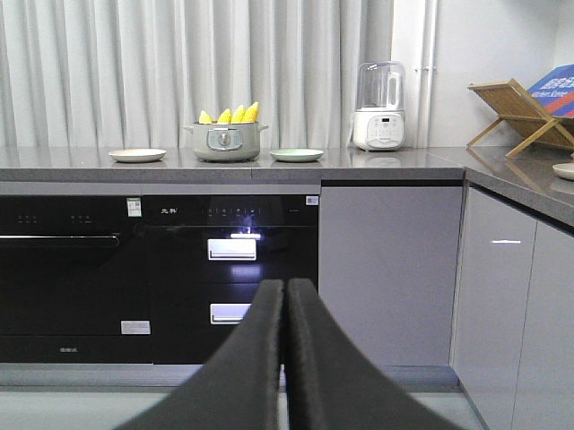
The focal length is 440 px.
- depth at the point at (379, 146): 186 cm
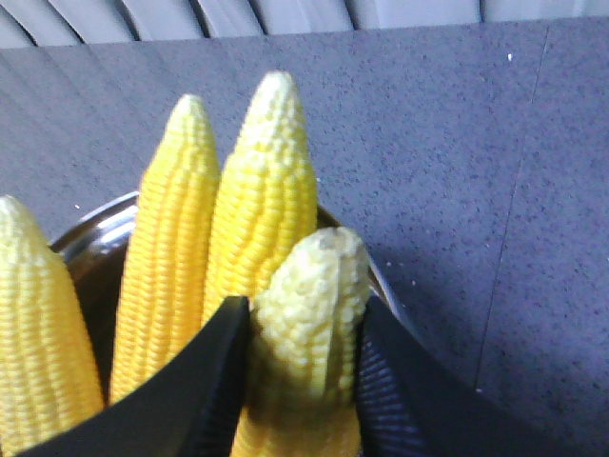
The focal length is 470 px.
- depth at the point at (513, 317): 30 cm
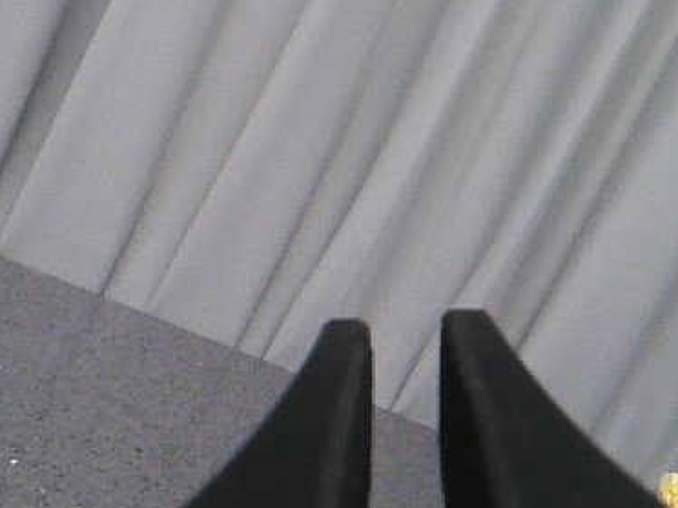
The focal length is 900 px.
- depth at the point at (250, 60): 81 cm
